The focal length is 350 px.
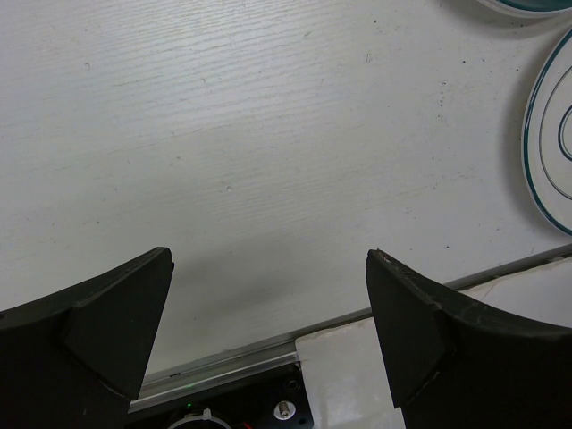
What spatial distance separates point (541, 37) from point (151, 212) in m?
0.334

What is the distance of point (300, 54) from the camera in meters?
0.251

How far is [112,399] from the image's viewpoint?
0.100m

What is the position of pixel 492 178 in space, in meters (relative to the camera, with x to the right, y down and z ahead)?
(0.182, -0.034, 0.298)

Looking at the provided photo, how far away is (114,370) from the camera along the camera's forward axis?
0.101 metres

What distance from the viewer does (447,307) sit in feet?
0.276

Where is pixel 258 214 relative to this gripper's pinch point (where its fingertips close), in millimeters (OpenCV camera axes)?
(-10, -20, 123)

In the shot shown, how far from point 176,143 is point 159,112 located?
2.4 centimetres

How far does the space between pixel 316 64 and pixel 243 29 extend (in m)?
0.057

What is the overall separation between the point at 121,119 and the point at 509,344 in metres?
0.253

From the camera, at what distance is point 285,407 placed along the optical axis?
31.2 centimetres

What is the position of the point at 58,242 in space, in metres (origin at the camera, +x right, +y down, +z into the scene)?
(-0.161, 0.018, 0.254)

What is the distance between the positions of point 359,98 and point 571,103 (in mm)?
189

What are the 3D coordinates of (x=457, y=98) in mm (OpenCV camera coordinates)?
(142, -95, 277)

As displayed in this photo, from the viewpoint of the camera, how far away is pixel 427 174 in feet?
0.943

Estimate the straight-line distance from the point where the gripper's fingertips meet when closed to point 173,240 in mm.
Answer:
139

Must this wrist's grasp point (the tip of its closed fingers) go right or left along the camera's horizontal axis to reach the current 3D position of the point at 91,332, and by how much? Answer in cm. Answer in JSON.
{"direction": "left", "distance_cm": 4.3}

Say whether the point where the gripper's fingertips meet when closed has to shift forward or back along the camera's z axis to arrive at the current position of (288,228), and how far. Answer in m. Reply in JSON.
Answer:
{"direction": "forward", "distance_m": 0.129}

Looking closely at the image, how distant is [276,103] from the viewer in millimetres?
256

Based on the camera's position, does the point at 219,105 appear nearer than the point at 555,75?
Yes

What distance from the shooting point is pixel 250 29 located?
242 millimetres

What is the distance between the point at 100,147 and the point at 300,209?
0.498 feet

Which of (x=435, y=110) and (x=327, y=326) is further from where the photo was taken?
(x=327, y=326)

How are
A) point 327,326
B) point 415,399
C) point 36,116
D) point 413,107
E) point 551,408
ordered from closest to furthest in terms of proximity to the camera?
point 551,408
point 415,399
point 36,116
point 413,107
point 327,326

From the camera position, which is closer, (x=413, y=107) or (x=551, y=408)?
(x=551, y=408)

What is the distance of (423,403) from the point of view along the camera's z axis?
0.297 ft

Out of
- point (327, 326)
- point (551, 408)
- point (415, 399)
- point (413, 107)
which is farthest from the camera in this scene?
point (327, 326)
